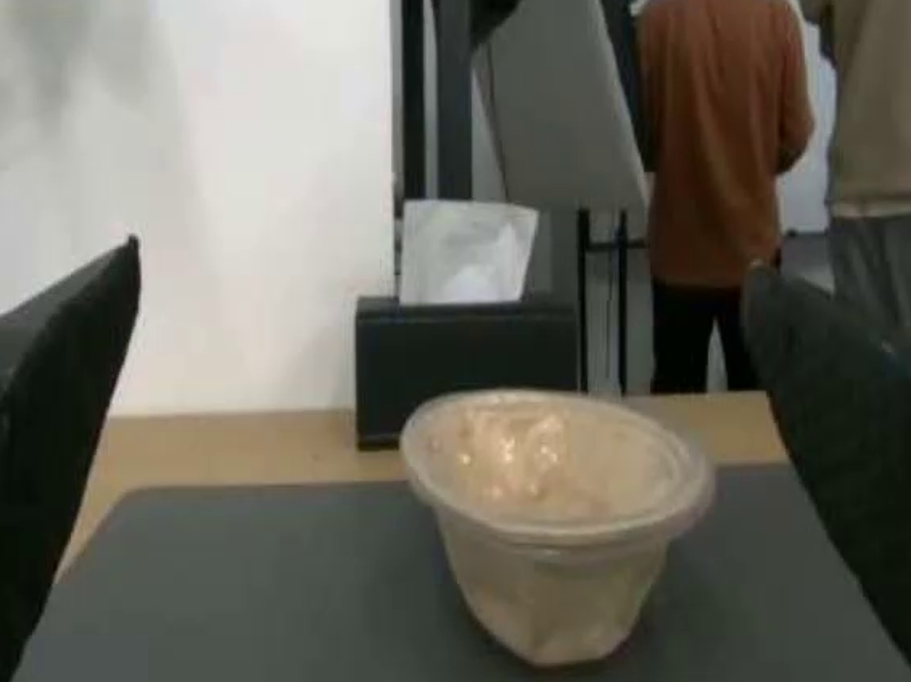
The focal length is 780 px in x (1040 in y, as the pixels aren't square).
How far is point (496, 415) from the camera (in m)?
0.492
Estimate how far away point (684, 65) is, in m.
2.119
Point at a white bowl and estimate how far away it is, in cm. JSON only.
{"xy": [559, 494], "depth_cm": 45.5}
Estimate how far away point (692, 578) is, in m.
0.442
